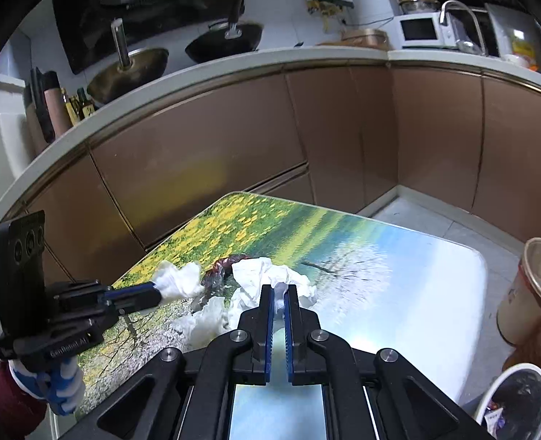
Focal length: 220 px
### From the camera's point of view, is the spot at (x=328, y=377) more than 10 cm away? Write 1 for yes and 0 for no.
0

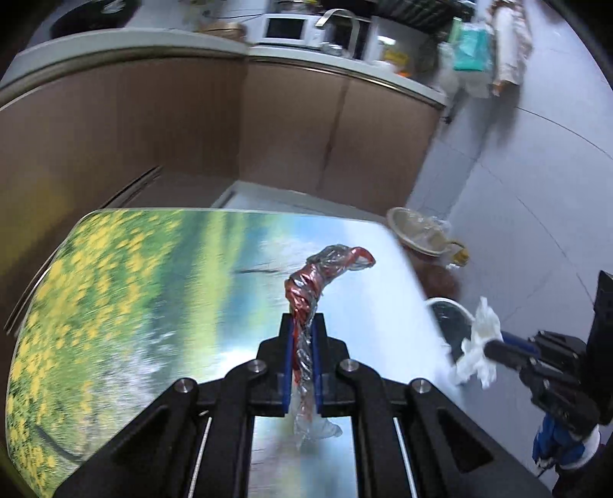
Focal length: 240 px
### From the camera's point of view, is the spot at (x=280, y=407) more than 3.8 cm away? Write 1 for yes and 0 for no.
1

